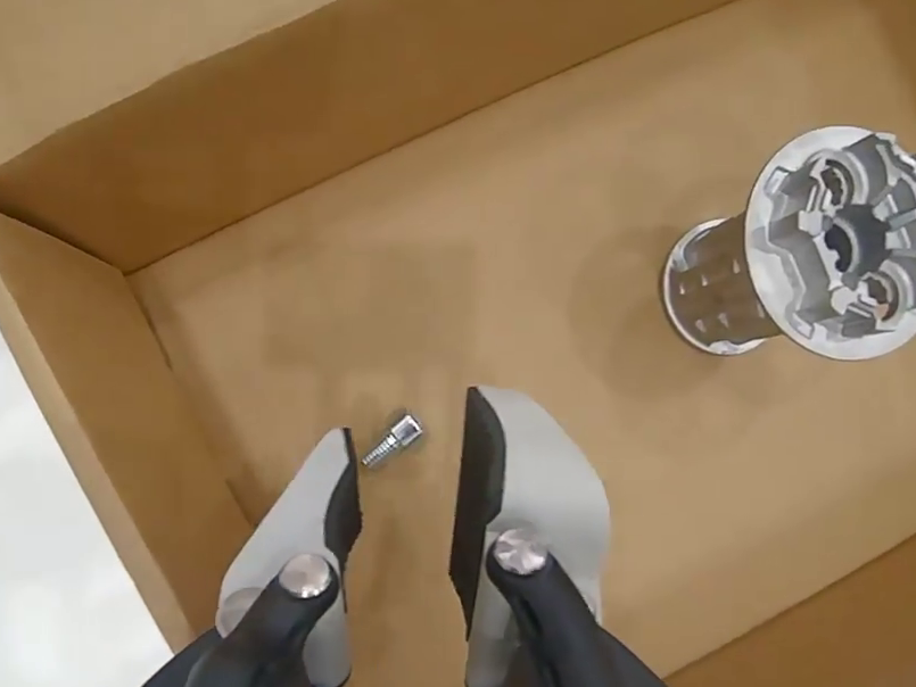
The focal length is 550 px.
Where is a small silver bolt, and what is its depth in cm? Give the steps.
Location: (404, 430)
Opposite edges: (369, 468), (417, 420)
Apparent size = √((417 − 369)² + (468 − 420)²) = 68 px
True size ≈ 2.1 cm
Distance = focal length × true size / apparent size = 550 × 2.1 / 68 = 17.0 cm
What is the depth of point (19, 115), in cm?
10.1
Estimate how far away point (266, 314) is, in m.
0.168
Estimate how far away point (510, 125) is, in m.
0.169
